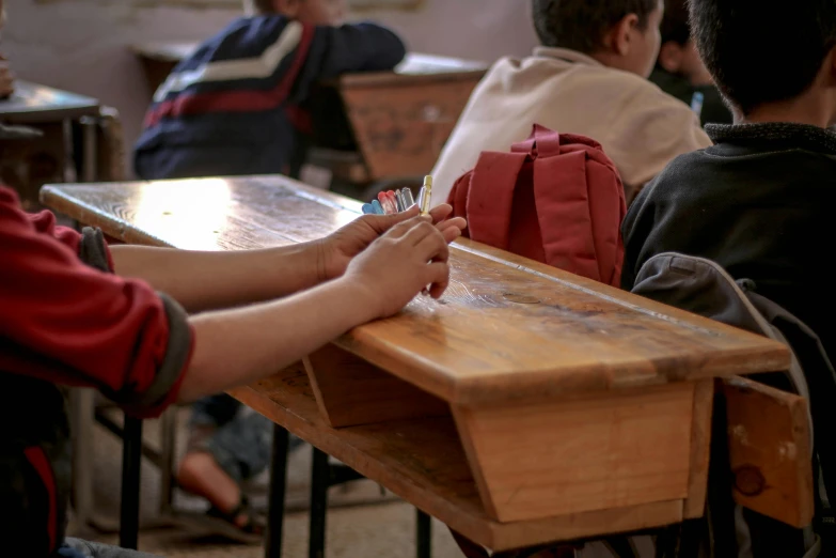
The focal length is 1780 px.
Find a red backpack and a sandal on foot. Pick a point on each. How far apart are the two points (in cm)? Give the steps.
Red backpack: at (548, 203), depth ≈ 273.4 cm
Sandal on foot: at (232, 523), depth ≈ 409.9 cm
Difference across the image ≈ 92.2 cm
Depth difference = 409.9 − 273.4 = 136.5 cm
Total distance = √(difference across the image² + depth difference²) = √(92.2² + 136.5²) = 164.7 cm
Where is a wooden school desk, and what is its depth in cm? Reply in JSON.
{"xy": [475, 374], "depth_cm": 201.6}
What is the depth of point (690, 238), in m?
2.504
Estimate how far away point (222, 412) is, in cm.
431.6
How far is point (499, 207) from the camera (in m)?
2.779
